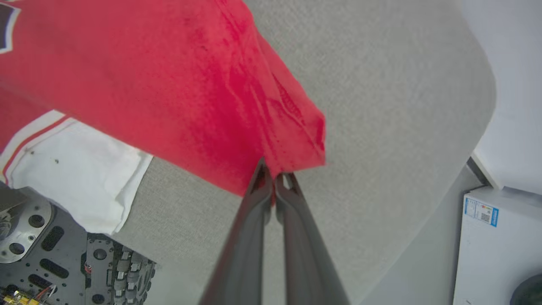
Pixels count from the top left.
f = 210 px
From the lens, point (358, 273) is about 0.28 metres away.
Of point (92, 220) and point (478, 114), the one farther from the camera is point (478, 114).
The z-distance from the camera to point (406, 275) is 0.80 metres.
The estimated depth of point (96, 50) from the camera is 0.17 metres.
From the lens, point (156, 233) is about 0.23 metres away.
